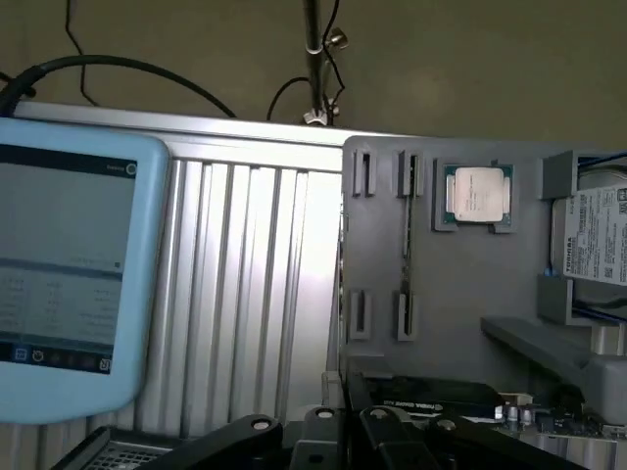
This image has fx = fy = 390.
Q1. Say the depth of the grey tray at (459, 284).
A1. approximately 31.2 cm

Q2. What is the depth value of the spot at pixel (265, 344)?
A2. approximately 32.4 cm

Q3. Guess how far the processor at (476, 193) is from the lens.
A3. approximately 29.8 cm

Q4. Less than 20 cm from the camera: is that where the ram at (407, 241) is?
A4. nope

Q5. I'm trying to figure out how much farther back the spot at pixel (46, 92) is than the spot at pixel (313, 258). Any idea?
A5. approximately 86.6 cm

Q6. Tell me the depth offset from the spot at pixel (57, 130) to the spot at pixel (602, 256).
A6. approximately -4.2 cm

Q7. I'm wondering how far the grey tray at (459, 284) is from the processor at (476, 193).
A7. approximately 7.4 cm

